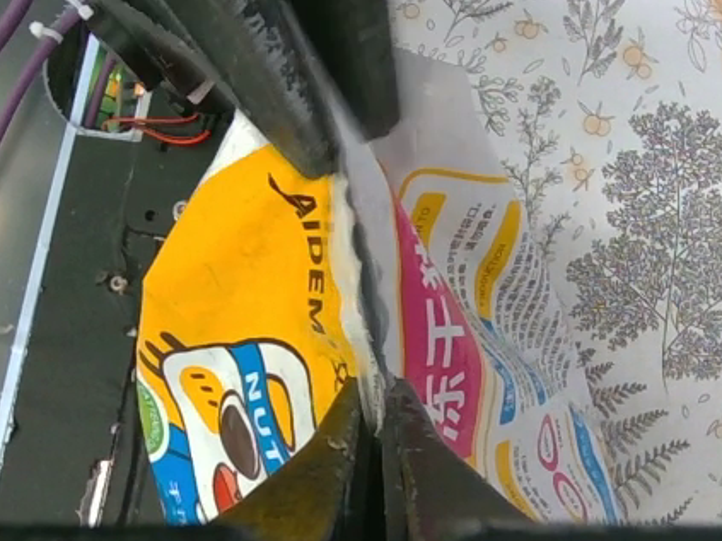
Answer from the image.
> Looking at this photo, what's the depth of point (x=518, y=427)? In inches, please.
Approx. 7.6 in.
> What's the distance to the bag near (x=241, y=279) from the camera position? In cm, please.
Approx. 18.9 cm.
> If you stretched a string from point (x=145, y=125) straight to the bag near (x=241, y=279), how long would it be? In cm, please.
Approx. 26.6 cm.
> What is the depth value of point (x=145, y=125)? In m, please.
Approx. 0.425 m.
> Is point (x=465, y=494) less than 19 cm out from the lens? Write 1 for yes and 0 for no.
1
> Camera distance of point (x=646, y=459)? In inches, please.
Approx. 15.1 in.
